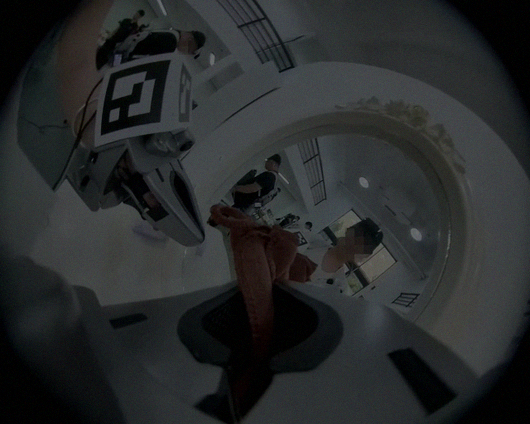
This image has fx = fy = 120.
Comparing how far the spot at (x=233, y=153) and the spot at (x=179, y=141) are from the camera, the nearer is the spot at (x=179, y=141).
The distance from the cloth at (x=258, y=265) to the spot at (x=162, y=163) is 12.5 cm.
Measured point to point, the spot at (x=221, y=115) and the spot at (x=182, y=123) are 114.9 cm apart.
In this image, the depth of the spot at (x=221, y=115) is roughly 87.6 cm.
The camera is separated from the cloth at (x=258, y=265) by 8.9 cm.
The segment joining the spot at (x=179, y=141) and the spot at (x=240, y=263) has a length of 13.1 cm.
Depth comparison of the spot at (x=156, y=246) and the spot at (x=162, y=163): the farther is the spot at (x=156, y=246).
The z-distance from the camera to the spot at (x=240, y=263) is 8.8 cm.
